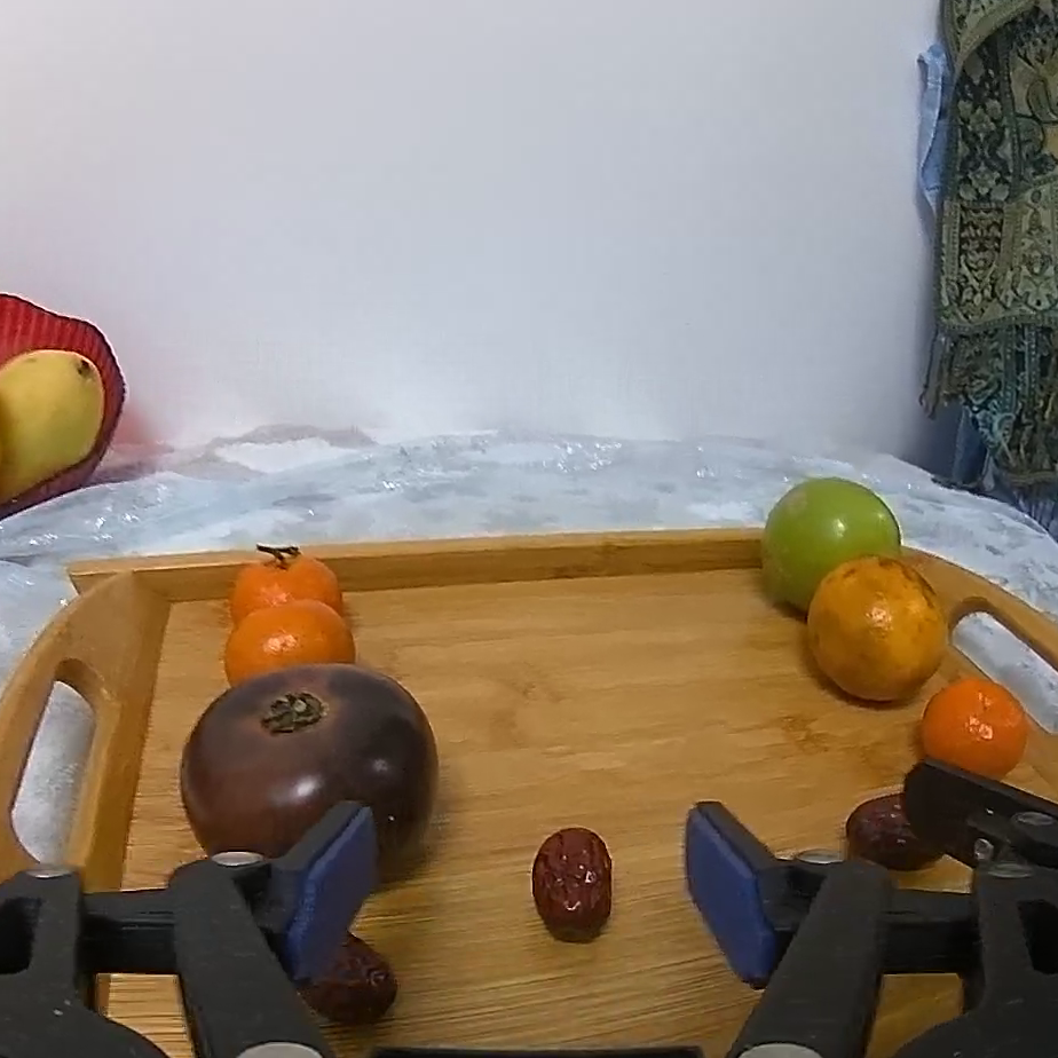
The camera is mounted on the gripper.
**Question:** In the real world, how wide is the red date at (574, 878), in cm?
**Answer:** It's about 1.9 cm across.

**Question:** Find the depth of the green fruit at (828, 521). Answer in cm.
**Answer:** I'd estimate 32.0 cm.

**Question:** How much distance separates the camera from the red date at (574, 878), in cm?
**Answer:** 19.4 cm.

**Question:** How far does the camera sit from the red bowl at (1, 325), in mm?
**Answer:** The red bowl at (1, 325) sits about 486 mm away.

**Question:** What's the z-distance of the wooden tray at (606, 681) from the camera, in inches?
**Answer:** Its depth is about 11.7 in.

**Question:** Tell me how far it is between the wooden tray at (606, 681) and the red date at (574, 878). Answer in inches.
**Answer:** 4.4 in or so.

